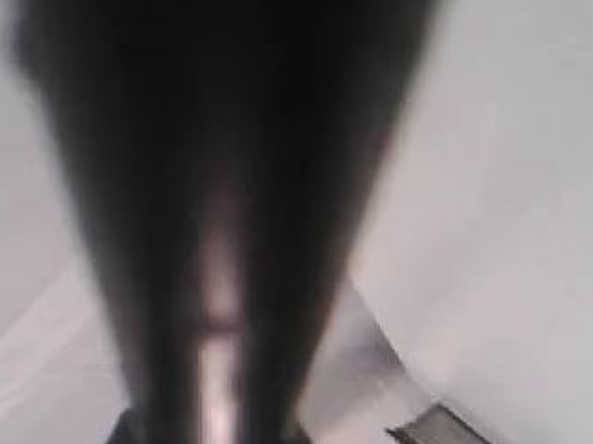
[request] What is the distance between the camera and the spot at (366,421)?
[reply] Roughly 45.8 inches from the viewpoint.
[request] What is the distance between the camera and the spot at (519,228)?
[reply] Roughly 16.7 inches from the viewpoint.
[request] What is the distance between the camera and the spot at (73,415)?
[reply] Roughly 30.9 inches from the viewpoint.
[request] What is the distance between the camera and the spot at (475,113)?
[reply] Roughly 14.3 inches from the viewpoint.
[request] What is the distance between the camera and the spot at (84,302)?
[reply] Roughly 28.5 inches from the viewpoint.
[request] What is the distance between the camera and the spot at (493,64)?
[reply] Roughly 12.8 inches from the viewpoint.
